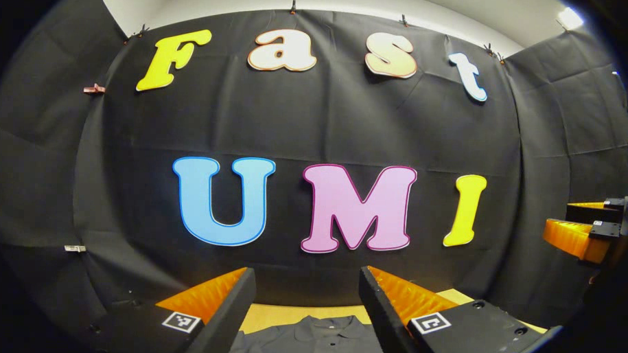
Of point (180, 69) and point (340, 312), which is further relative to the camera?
point (340, 312)

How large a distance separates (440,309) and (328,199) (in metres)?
0.585

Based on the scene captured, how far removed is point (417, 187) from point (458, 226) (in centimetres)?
26.1

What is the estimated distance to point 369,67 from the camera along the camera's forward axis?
2.125 feet

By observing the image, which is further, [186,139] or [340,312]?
[340,312]

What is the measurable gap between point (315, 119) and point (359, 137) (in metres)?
0.151

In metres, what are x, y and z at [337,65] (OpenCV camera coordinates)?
(0.081, -0.426, 0.655)

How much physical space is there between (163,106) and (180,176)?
299 millimetres

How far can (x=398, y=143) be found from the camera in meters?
0.662

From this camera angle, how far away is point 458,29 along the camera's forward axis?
0.689 metres

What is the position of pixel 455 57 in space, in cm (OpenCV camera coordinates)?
(60.3, -56.4, 65.2)

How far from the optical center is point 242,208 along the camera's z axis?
0.646 metres

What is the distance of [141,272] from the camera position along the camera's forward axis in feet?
2.009

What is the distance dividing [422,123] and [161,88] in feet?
3.064

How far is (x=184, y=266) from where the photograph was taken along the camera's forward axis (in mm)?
654

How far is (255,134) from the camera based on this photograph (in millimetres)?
641

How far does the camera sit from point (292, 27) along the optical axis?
650 millimetres

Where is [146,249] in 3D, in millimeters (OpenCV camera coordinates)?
(-652, 332, 629)

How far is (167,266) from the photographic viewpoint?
2.128ft

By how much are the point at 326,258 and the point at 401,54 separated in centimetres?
86.7
